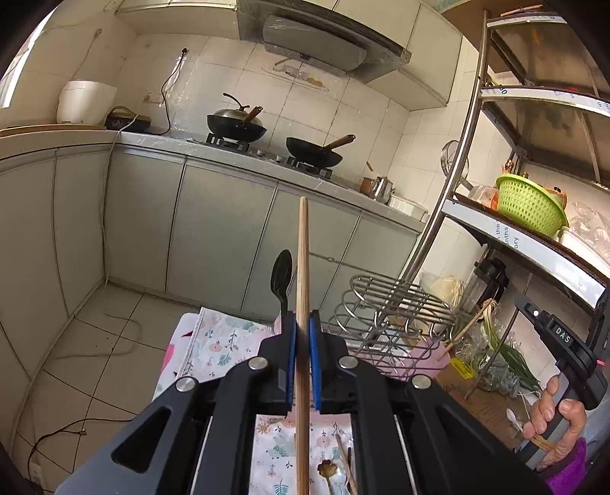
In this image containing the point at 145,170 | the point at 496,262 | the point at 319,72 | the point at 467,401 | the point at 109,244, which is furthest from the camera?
the point at 319,72

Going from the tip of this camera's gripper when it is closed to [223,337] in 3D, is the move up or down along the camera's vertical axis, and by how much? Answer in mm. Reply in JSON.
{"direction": "down", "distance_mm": 107}

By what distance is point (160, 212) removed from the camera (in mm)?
837

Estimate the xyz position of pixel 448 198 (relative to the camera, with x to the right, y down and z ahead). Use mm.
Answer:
(396, -163, 533)

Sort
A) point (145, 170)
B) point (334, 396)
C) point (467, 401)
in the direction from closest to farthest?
1. point (334, 396)
2. point (467, 401)
3. point (145, 170)

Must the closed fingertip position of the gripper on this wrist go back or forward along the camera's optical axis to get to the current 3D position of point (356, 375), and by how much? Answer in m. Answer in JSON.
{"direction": "back", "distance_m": 0.057}

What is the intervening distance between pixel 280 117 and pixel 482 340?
147.1 cm

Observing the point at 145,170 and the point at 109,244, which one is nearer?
the point at 145,170

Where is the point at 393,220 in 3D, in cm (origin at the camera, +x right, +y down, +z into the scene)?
(43.9, -18.5, 106.5)

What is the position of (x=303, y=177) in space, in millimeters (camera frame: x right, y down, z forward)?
(3, -323, 894)

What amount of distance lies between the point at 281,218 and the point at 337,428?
0.807 metres

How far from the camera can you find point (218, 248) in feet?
3.148

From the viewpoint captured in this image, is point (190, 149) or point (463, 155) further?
point (190, 149)

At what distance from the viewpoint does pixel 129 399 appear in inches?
20.44

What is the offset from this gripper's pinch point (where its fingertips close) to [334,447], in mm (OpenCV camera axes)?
(48, 246, 135)

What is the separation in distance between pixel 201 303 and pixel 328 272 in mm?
641

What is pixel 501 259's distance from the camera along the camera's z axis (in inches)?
24.65

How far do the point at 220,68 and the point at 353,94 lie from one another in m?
0.863

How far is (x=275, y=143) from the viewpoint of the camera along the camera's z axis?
4.295 feet

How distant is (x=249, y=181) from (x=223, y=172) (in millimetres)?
111

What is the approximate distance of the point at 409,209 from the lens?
1.096 m

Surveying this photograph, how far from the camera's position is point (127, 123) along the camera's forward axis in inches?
29.02

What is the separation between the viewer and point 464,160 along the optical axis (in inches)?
19.69

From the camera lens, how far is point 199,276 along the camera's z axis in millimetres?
999

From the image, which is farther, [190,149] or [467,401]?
[190,149]

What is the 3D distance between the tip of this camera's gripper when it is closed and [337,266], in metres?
1.004

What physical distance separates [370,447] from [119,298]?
4.071ft
